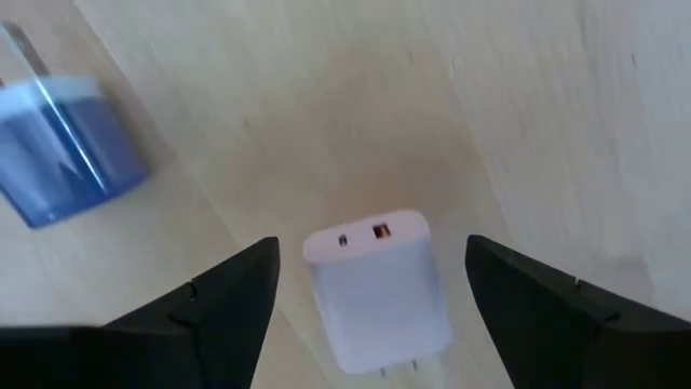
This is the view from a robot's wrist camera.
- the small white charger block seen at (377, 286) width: 4.0 cm.
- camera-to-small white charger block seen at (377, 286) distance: 10.8 cm.
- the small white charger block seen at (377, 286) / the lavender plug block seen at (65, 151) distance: 9.4 cm.
